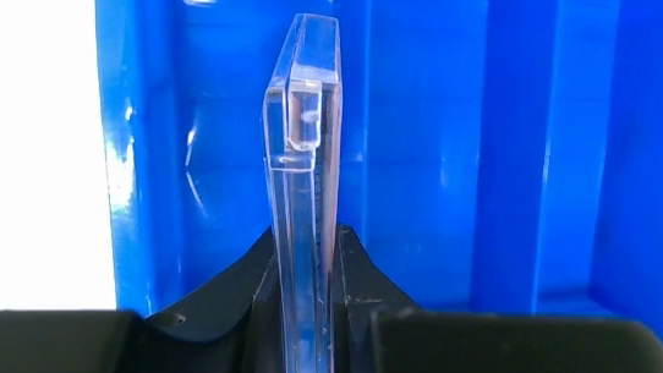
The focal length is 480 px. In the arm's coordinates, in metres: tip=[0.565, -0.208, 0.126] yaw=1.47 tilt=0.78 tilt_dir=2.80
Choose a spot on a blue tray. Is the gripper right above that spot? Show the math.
Blue tray: at (527, 58)
Going straight down, the gripper lands at: (310, 233)
Offset right in the picture ≈ 0.111 m
Offset up in the picture ≈ 0.064 m
Picture right, in the arm's axes = (cos(yaw), sin(yaw)) = (cos(1.47), sin(1.47)) = (0.101, 0.995)
Picture up, in the arm's axes = (-sin(yaw), cos(yaw)) = (-0.995, 0.101)
Move = offset right × picture right + offset up × picture up = 0.111 × (0.101, 0.995) + 0.064 × (-0.995, 0.101) = (-0.052, 0.117) m
New position = tip + move = (0.565, -0.208) + (-0.052, 0.117) = (0.513, -0.091) m
Length of the move = √((-0.052)² + 0.117²) = 0.128 m
Lined up (within 0.02 m)? 0.128 ≥ 0.02, so no
